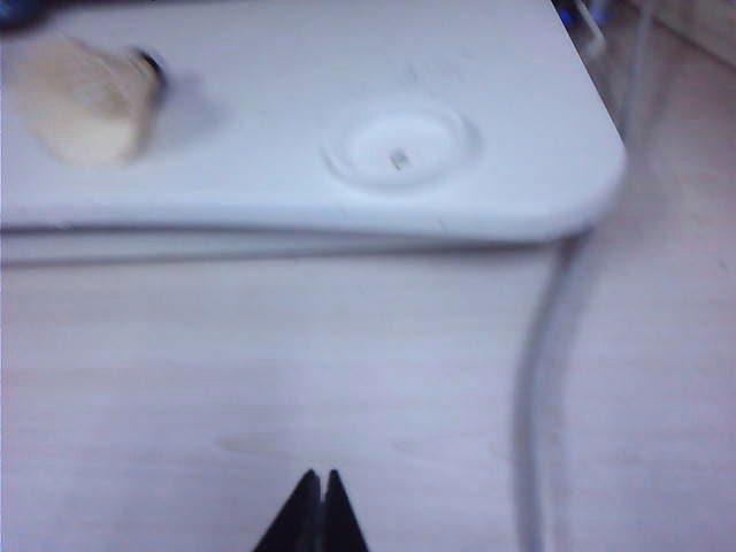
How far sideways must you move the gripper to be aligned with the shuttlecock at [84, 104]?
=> 15.3 cm left or so.
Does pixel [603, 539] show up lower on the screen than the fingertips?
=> Yes.
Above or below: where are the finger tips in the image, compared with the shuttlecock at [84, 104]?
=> The finger tips appear below the shuttlecock at [84, 104] in the image.
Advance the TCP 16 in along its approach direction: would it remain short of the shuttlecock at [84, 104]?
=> No.
